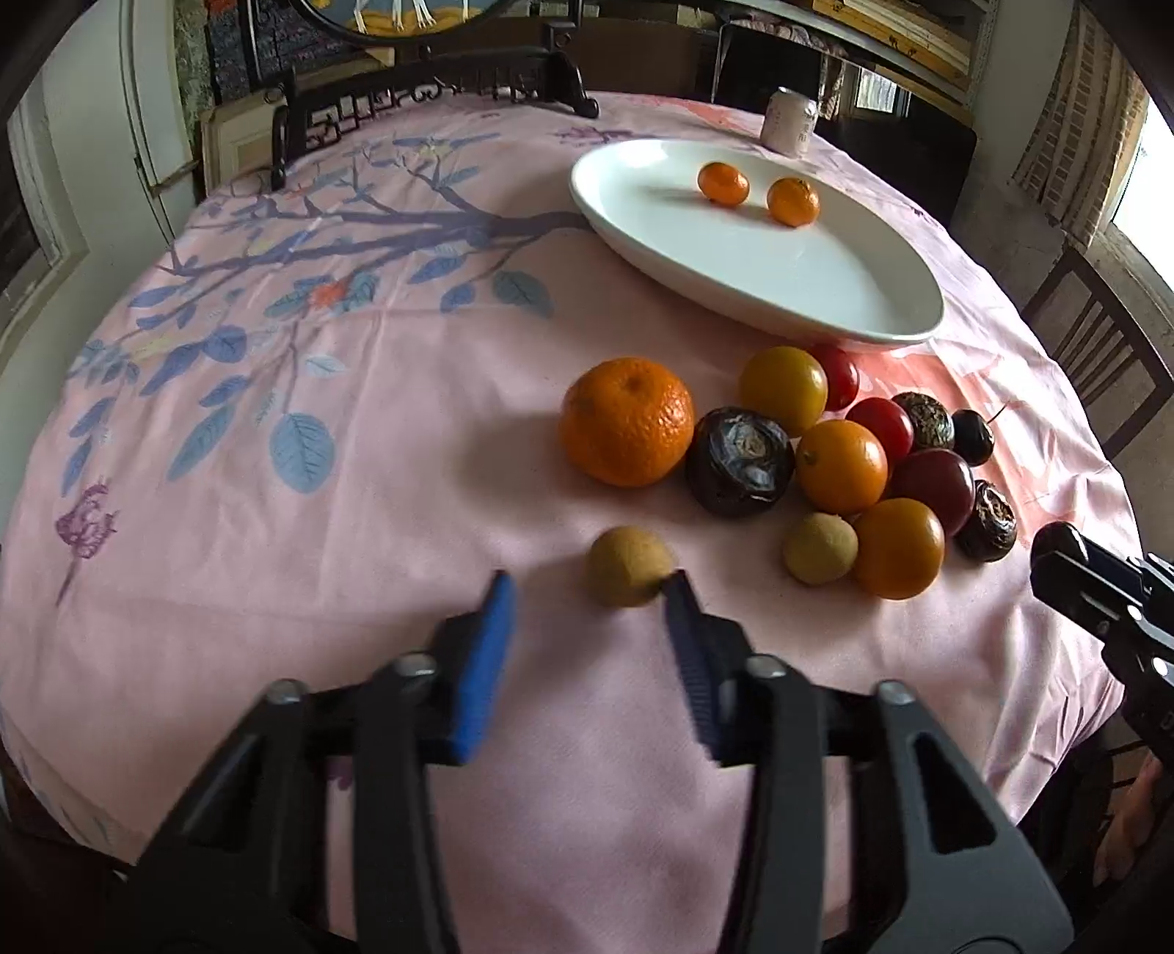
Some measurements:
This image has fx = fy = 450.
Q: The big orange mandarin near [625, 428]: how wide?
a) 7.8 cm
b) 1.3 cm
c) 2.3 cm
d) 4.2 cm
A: d
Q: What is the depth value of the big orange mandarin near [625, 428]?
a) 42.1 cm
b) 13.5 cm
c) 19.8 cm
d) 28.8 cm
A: b
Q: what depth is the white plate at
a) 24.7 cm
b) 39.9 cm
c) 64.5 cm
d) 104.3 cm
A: a
